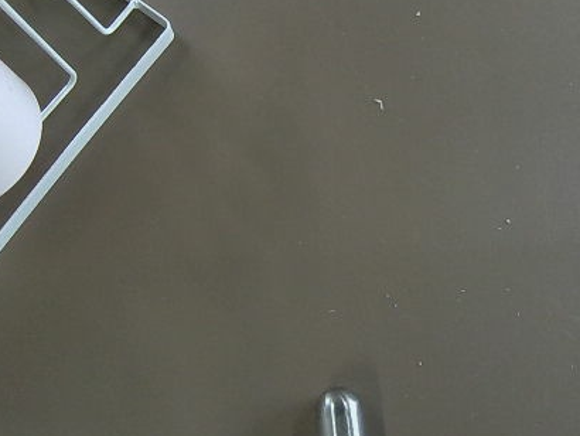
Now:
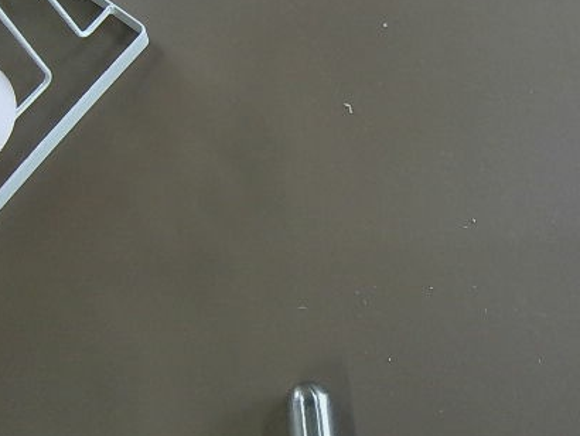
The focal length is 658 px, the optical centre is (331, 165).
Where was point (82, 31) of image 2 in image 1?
[106, 28]
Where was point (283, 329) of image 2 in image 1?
[314, 333]
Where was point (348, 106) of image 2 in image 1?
[380, 102]
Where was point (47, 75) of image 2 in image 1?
[71, 76]
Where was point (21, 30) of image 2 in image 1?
[44, 27]
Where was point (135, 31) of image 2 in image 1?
[160, 26]
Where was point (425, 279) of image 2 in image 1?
[457, 282]
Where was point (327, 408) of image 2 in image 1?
[357, 415]
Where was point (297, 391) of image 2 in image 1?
[328, 398]
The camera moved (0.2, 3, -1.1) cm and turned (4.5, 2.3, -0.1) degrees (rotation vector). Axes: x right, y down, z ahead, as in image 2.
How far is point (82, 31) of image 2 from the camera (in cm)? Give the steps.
Match in image 1: (106, 28)
Lens distortion: small
Corrected for the turn = (106, 28) rotated by (-4.5, -2.3, 0.1) degrees = (79, 79)
Parallax in y = 79 − 31 = 48 px
Pixels from centre = 79 − 165 = -86 px
Depth = (focal length × move down − pixels from centre × move ahead) / parallax = (658 × 3 − (-86) × (-1.1)) / 48 = (1974 − 94.6) / 48 = 1879.4 / 48 = 39.2 cm
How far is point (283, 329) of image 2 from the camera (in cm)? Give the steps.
Match in image 1: (314, 333)
Lens distortion: small
Corrected for the turn = (314, 333) rotated by (-4.5, -2.3, 0.1) degrees = (286, 390)
Parallax in y = 390 − 329 = 61 px
Pixels from centre = 390 − 165 = 225 px
Depth = (focal length × move down − pixels from centre × move ahead) / parallax = (658 × 3 − 225 × (-1.1)) / 61 = (1974 − (-247.5)) / 61 = 2221.5 / 61 = 36.4 cm
